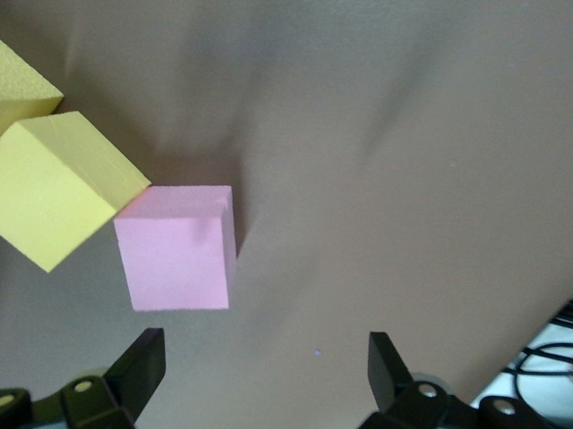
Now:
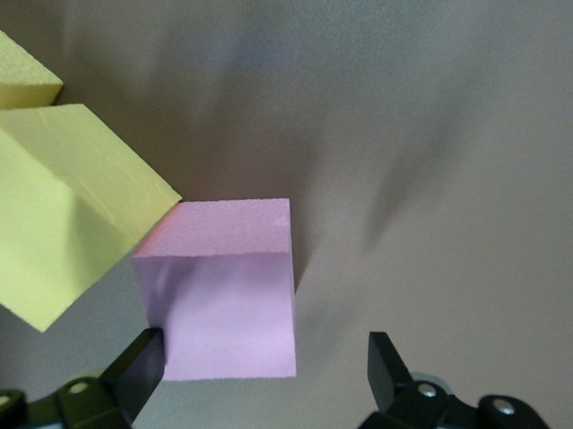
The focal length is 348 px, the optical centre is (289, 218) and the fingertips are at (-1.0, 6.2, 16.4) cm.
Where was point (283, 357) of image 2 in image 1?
[218, 294]
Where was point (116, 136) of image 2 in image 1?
[102, 135]
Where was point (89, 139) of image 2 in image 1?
[83, 138]
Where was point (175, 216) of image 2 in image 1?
[145, 195]
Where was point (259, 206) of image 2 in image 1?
[207, 190]
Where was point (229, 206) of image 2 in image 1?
[186, 190]
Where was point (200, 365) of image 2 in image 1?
[160, 299]
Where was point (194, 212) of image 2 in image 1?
[160, 193]
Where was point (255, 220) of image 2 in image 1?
[203, 199]
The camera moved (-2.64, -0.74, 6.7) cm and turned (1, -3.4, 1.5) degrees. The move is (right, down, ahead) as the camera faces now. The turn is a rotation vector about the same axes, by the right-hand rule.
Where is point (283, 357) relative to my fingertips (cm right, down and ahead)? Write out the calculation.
Match in image 1: (218, 294)
Lens distortion: small
Corrected for the turn = (218, 294) rotated by (-1, 3.4, -1.5) degrees = (241, 301)
Shift in y = 301 - 357 = -56 px
Pixels from centre = 301 - 218 = 83 px
Depth = (focal length · move down - pixels from centre · move ahead) / shift = (348 · (-0.74) - 83 · 6.7) / (-56) = (-257.52 - 556.1) / (-56) = -813.62 / (-56) = 14.5 cm
Right of the camera = (x - centre x) · depth / focal length = (283 - 289) · 14.5 / 348 = -0.2 cm
Down from the camera = (y - centre y) · depth / focal length = (357 - 218) · 14.5 / 348 = 5.8 cm
Offset = (right, down, depth) - fingertips = (-0.2, 5.8, 14.5) - (-1.0, 6.2, 16.4) = (0.8, -0.4, -1.9) cm
Between the fingers? yes
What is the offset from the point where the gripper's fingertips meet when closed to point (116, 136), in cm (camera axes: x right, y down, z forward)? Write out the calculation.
Match in image 1: (102, 135)
Lens distortion: small
Corrected for the turn = (102, 135) rotated by (-1, 3.4, -1.5) degrees = (127, 148)
Shift in y = 148 - 136 = 12 px
Pixels from centre = 148 - 218 = -70 px
Depth = (focal length · move down - pixels from centre · move ahead) / shift = (348 · (-0.74) - (-70) · 6.7) / 12 = (-257.52 - (-469)) / 12 = 211.48 / 12 = 17.6 cm
Right of the camera = (x - centre x) · depth / focal length = (116 - 289) · 17.6 / 348 = -8.7 cm
Down from the camera = (y - centre y) · depth / focal length = (136 - 218) · 17.6 / 348 = -4.1 cm
Offset = (right, down, depth) - fingertips = (-8.7, -4.1, 17.6) - (-1.0, 6.2, 16.4) = (-7.7, -10.3, 1.2) cm
Between the fingers? no
